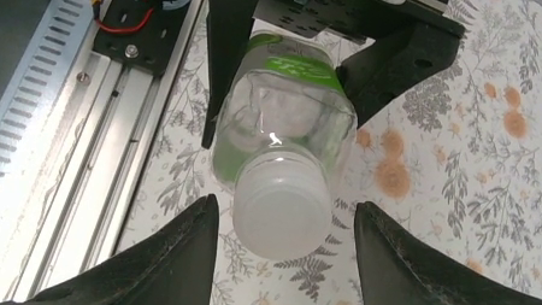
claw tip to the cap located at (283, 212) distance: 0.9 cm
